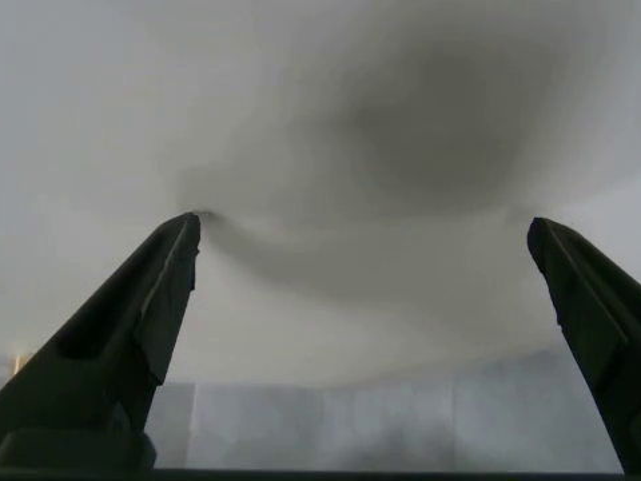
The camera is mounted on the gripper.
[request] How far is pixel (545, 461) from where the picture was taken? Answer in a sentence.
[reply] The estimated depth of pixel (545, 461) from the camera is 574 mm.
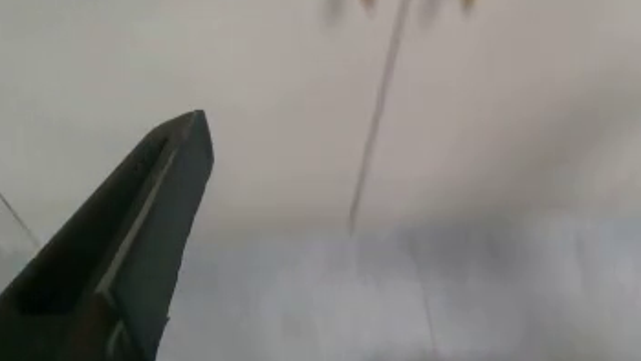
[request] How far is pixel (610, 129) from where the picture was taken? Answer in a sentence.
[reply] The estimated depth of pixel (610, 129) from the camera is 694 mm.
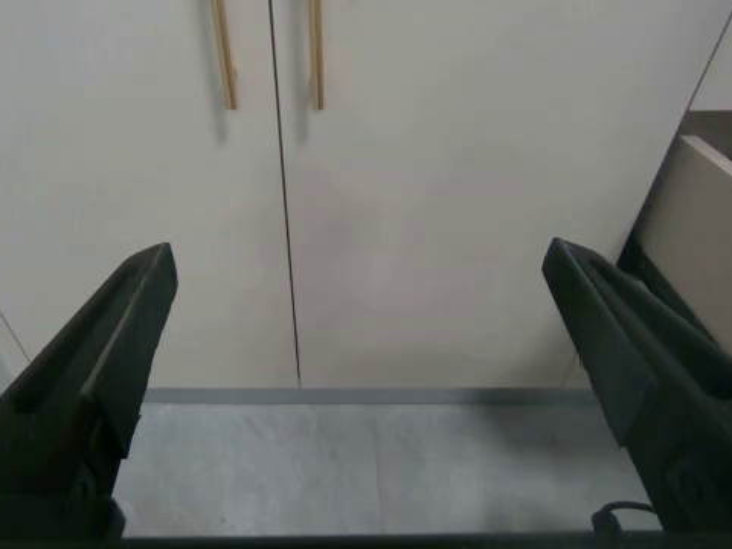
[request] How far is pixel (28, 163) from where the picture was taken? Answer in a sentence.
[reply] The estimated depth of pixel (28, 163) from the camera is 485 mm.
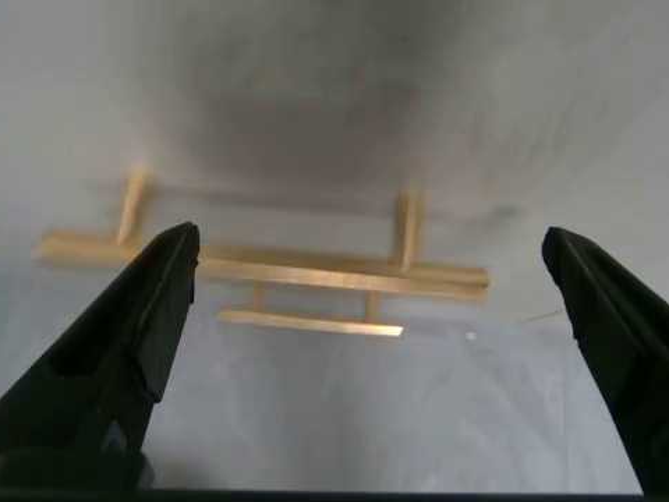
[request] How far is pixel (513, 426) from where the picture was taken? Answer in a sentence.
[reply] The estimated depth of pixel (513, 426) from the camera is 519 mm.
